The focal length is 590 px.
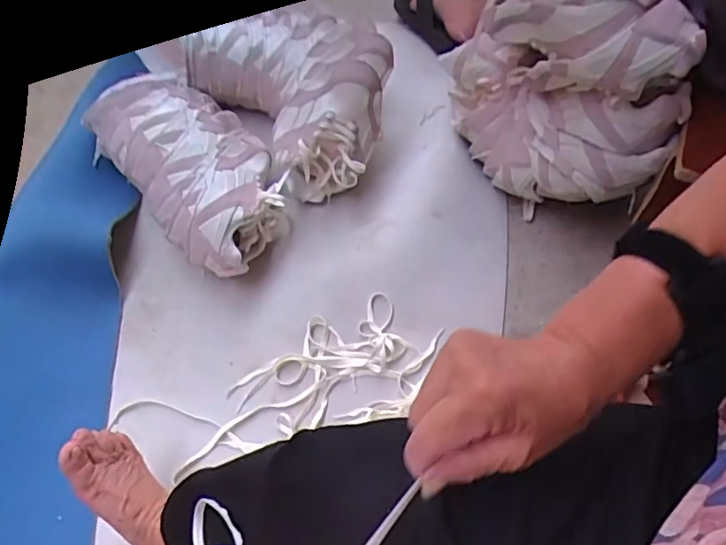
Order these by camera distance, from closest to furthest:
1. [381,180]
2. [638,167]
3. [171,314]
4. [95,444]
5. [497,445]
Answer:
1. [497,445]
2. [95,444]
3. [638,167]
4. [171,314]
5. [381,180]

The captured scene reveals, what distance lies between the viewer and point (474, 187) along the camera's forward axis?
0.96 m

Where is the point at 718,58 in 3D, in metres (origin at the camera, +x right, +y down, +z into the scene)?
(0.412, -0.248, 0.681)

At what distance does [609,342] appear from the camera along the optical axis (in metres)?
0.31

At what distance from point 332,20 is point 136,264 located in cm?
54.9

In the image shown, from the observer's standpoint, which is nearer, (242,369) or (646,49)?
(646,49)

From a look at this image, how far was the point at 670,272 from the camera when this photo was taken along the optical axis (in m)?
0.31

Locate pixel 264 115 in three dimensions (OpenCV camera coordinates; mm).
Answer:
(-178, -285, 1065)

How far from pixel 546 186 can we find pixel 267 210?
42.2cm

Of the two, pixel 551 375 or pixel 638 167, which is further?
pixel 638 167

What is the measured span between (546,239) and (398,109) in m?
0.38

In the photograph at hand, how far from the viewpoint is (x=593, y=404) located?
1.012 feet

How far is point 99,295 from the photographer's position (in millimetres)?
877

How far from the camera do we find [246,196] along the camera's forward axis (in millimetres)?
855

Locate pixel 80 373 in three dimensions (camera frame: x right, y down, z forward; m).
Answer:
(-0.396, 0.142, 0.820)

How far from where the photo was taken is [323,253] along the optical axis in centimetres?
95.1

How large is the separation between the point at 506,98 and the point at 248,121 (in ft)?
1.50

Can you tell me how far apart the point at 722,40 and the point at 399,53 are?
62.2 centimetres

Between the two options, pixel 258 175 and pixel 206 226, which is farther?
pixel 258 175

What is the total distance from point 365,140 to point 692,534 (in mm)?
756

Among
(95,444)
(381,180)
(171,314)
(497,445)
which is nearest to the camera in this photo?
(497,445)

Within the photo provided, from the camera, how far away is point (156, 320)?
0.87 meters

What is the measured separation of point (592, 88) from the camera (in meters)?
0.75
